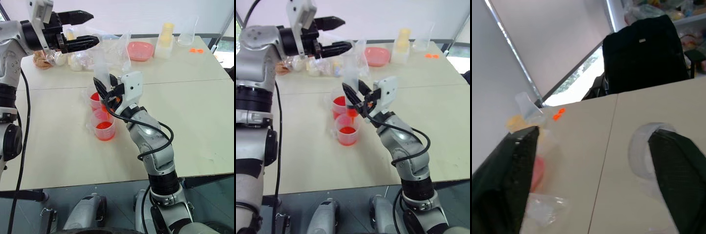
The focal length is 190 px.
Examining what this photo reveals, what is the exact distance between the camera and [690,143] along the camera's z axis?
0.082 meters

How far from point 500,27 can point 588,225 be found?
0.907m

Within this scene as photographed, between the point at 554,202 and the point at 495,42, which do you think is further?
the point at 495,42

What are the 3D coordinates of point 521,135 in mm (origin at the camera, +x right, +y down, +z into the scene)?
(-29, 8, 82)

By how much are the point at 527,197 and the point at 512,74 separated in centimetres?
91.8

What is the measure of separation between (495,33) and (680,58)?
1.009 m

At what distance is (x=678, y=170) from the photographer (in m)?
0.077

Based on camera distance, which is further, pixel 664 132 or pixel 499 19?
pixel 499 19

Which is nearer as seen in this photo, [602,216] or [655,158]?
[655,158]

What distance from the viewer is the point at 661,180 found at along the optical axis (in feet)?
0.297

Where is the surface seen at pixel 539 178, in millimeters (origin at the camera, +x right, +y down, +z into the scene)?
(-121, 149, 454)

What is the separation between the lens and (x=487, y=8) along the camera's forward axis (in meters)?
0.811

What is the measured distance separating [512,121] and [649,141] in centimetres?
50.6

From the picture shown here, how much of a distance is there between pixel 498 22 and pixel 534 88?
0.348 m

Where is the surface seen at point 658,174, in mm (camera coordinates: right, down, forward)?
(33, 27, 93)

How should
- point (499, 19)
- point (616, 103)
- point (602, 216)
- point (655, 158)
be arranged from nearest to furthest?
point (655, 158) < point (602, 216) < point (616, 103) < point (499, 19)

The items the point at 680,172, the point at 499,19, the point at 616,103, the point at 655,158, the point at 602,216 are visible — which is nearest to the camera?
the point at 680,172

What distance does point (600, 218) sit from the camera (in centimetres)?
34.8

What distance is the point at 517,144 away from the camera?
73 millimetres

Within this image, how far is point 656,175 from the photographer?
0.095 m

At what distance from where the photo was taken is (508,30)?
89.6 cm

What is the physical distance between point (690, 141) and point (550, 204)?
36.0cm

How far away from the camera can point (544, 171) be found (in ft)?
1.581
